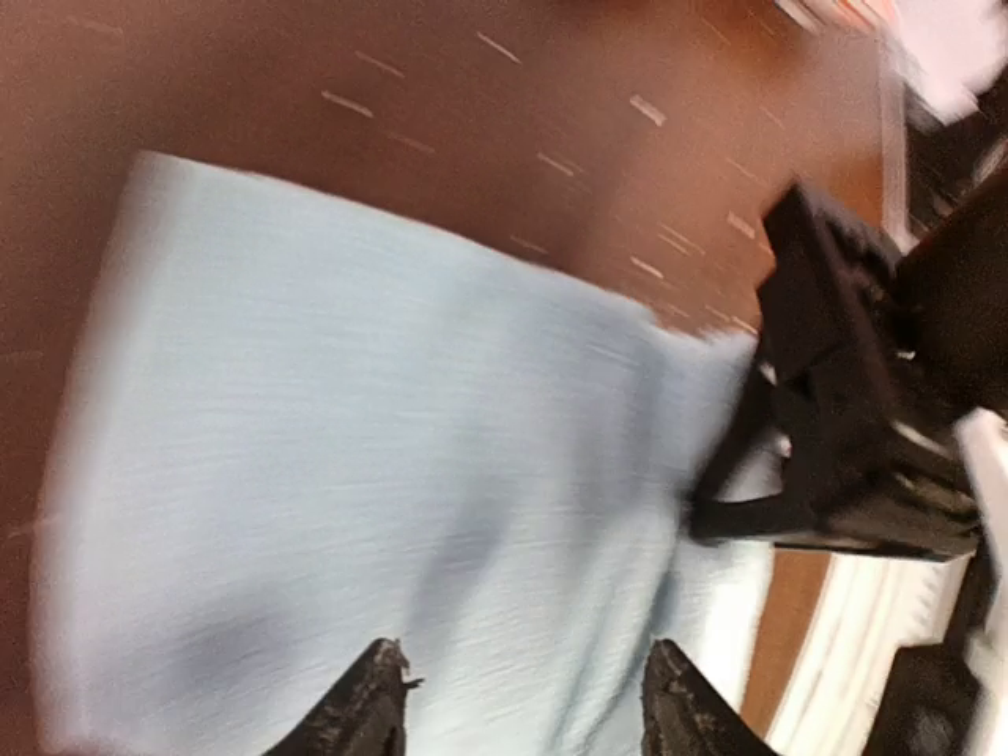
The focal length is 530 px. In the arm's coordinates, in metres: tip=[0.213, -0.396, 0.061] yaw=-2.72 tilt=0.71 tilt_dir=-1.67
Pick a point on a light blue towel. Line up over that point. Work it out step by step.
Light blue towel: pixel (355, 426)
Where the gripper would land: (454, 614)
Error right in the image ≈ -0.028 m
Error up in the image ≈ 0.051 m
Image right, in the arm's axes = (cos(yaw), sin(yaw)) = (cos(-2.72), sin(-2.72)) = (-0.912, -0.409)
Image up, in the arm's axes = (-sin(yaw), cos(yaw)) = (0.409, -0.912)
Move = error right × image right + error up × image up = -0.028 × (-0.912, -0.409) + 0.051 × (0.409, -0.912) = (0.046, -0.035) m
New position = tip + move = (0.213, -0.396) + (0.046, -0.035) = (0.259, -0.431) m
Length of the move = √(0.046² + (-0.035)²) = 0.058 m
Lined up before moving (within 0.02 m)? 0.058 ≥ 0.02, so no
